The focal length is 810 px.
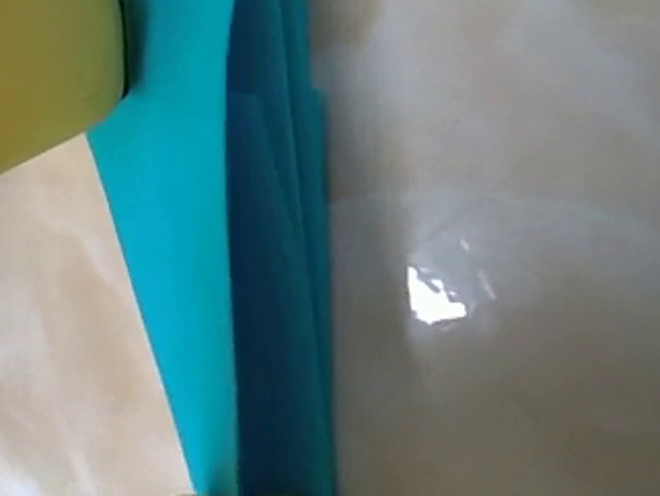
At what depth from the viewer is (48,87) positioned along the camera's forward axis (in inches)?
3.09

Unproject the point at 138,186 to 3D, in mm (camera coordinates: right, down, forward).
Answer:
(-22, -7, 92)

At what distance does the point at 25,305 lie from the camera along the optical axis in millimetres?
121

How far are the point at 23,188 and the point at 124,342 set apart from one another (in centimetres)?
2.9

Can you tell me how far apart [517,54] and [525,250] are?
0.052ft

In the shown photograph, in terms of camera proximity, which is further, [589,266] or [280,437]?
[280,437]

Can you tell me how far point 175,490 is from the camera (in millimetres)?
107

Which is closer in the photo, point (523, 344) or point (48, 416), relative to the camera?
point (523, 344)

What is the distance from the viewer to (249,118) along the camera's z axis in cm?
7.7

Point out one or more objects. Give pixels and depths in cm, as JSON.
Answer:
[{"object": "paper", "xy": [272, 243], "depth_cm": 8.0}]

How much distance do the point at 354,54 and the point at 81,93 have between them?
0.029 m

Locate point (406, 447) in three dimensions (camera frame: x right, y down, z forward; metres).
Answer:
(0.007, 0.020, 0.082)

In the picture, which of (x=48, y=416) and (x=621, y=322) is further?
(x=48, y=416)

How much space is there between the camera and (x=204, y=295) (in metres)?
0.089

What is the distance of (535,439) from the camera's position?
73 millimetres

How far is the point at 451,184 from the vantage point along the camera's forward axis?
0.072m

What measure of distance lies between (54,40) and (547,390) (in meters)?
0.056

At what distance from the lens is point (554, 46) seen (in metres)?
0.064
